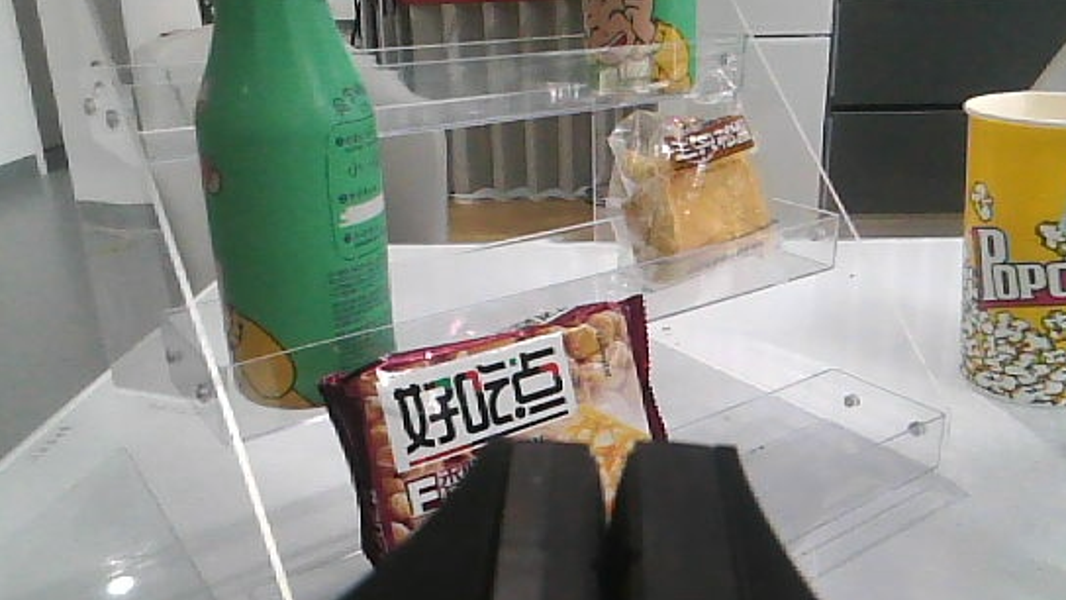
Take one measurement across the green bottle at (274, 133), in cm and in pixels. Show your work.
Physical size ≈ 6.4 cm
Edge pixels: (196, 144), (374, 120)
Size in pixels = √((374 - 196)² + (144 - 120)²) = 180 px
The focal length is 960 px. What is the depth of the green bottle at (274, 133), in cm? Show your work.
Depth = focal length × physical size / size in pixels = 960 × 6.4 / 180 = 34.1 cm
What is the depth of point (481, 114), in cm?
43.9
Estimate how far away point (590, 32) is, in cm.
52.5
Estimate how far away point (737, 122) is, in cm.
51.0
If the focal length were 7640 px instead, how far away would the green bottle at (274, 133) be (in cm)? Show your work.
Depth = focal length × physical size / size in pixels = 7640 × 6.4 / 180 = 271.6 cm
